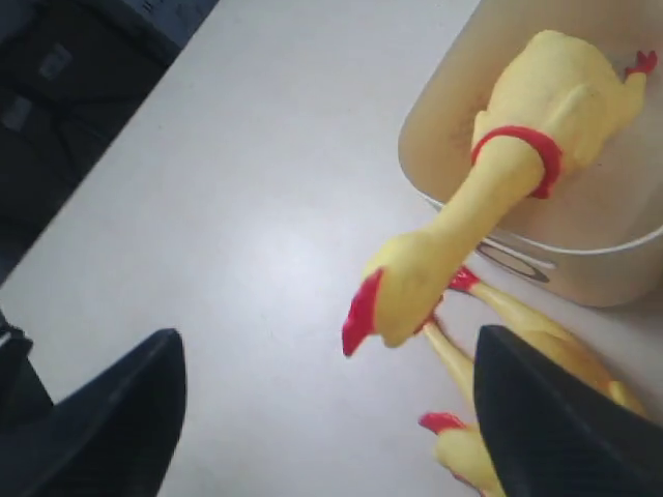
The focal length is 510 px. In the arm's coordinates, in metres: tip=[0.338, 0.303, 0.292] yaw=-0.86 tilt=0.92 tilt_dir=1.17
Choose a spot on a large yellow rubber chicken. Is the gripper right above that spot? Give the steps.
Large yellow rubber chicken: pixel (560, 100)
Going straight down, the gripper lands at: (539, 434)
Gap right in the image ≈ 0.060 m
Gap up in the image ≈ 0.175 m
Image right, in the arm's axes = (cos(yaw), sin(yaw)) = (cos(-0.86), sin(-0.86)) = (0.652, -0.758)
Image up, in the arm's axes = (-sin(yaw), cos(yaw)) = (0.758, 0.652)
Move = gap right × image right + gap up × image up = 0.060 × (0.652, -0.758) + 0.175 × (0.758, 0.652) = (0.172, 0.069) m
Goal = tip + move = (0.338, 0.303) + (0.172, 0.069) = (0.510, 0.372) m
Distance to move = √(0.172² + 0.069²) = 0.185 m
Lined up (within 0.02 m)? 0.185 ≥ 0.02, so no
